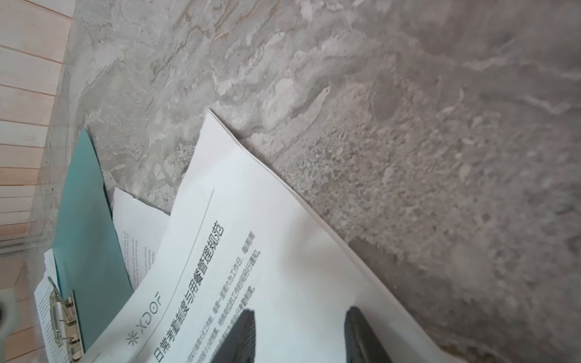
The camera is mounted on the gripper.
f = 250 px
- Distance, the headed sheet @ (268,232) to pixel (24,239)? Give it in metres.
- 0.961 m
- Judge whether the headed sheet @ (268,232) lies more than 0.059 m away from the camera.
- Yes
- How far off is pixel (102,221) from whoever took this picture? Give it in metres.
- 0.270 m
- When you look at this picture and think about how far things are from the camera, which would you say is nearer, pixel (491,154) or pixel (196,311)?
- Pixel (491,154)
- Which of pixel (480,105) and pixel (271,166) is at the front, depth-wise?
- Pixel (480,105)
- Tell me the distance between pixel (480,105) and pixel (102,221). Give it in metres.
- 0.326 m
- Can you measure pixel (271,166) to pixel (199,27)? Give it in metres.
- 0.097 m
